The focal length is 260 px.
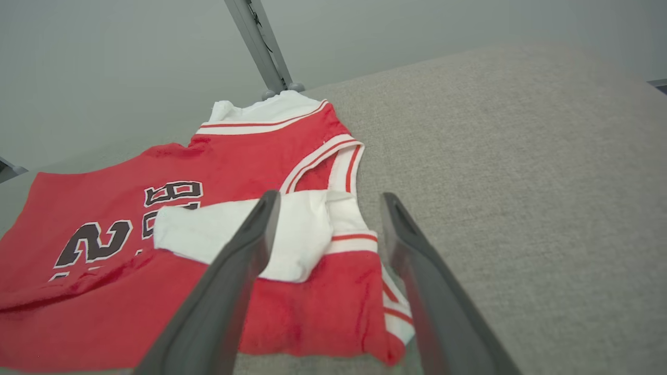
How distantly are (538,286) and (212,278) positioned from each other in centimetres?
15.2

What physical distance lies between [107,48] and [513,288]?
2.600ft

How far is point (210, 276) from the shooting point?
0.221 feet

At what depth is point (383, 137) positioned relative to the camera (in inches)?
8.69

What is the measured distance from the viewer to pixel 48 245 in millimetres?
239

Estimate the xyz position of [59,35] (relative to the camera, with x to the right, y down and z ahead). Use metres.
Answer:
(-0.583, -0.319, 0.510)

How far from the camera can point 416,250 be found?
0.077 metres

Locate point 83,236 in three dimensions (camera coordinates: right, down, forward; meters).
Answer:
(-0.235, 0.050, 0.232)

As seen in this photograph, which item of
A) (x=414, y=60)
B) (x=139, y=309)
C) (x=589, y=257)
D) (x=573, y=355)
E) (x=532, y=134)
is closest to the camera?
(x=573, y=355)

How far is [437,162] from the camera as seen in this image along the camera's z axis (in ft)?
0.622

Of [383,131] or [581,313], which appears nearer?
[581,313]

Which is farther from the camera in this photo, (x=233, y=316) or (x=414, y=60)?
(x=414, y=60)

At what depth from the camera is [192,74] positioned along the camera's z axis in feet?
1.911

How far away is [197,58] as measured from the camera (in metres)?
0.555

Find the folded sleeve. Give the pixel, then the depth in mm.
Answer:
(292, 234), 155 mm

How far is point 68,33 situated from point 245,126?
1.910 ft

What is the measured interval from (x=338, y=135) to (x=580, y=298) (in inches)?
7.27

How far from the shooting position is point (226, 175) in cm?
23.7
